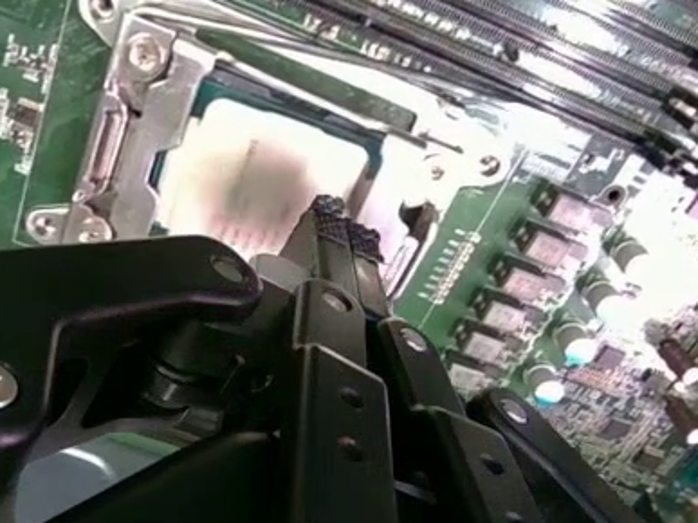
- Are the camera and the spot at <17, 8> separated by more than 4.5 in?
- yes
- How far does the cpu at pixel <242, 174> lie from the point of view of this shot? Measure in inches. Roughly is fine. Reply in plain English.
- The cpu at pixel <242, 174> has a depth from the camera of 6 in.
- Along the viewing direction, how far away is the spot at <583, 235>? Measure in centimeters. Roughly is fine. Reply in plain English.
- The spot at <583, 235> sits 18 cm from the camera.
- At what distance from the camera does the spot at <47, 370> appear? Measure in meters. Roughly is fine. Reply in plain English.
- The z-distance from the camera to the spot at <47, 370> is 0.07 m.
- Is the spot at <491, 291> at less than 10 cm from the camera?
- no
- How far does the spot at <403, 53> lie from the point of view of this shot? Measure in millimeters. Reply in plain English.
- The spot at <403, 53> appears at a camera distance of 159 mm.
